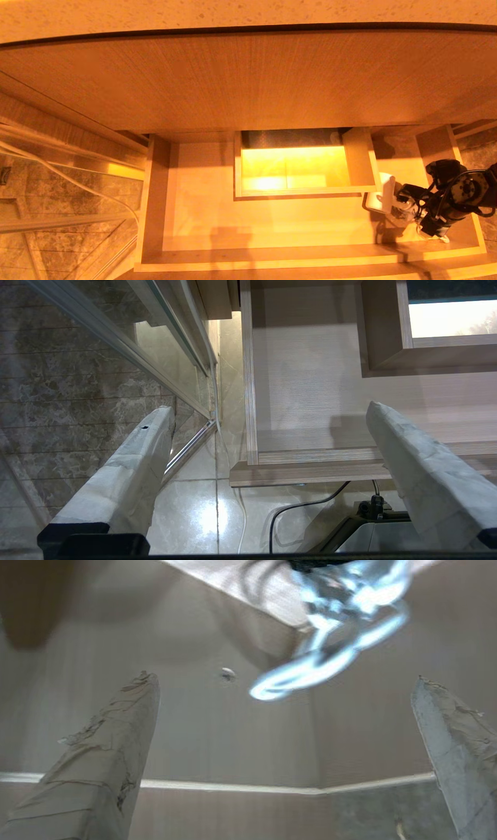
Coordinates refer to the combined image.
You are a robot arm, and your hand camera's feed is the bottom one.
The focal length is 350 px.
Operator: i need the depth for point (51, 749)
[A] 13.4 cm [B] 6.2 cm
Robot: A
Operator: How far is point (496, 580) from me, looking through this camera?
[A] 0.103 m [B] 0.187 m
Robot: B
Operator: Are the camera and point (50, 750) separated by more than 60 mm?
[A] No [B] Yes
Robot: B
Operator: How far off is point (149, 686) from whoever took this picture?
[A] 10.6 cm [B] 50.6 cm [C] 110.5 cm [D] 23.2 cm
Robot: A
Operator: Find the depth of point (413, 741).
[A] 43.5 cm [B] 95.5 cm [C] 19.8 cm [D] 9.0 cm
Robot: C
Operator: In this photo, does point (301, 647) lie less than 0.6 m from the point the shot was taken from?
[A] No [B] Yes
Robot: B
